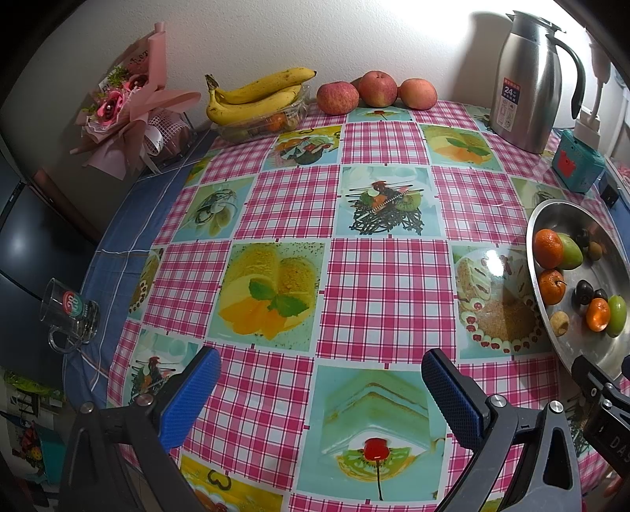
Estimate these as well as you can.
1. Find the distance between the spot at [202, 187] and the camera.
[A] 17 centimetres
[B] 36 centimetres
[B] 36 centimetres
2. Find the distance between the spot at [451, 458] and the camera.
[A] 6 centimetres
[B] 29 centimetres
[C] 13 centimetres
[C] 13 centimetres
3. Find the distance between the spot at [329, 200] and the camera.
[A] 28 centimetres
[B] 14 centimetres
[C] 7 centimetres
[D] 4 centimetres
[A] 28 centimetres
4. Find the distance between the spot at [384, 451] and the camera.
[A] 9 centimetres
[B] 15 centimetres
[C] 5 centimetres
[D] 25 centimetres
[B] 15 centimetres
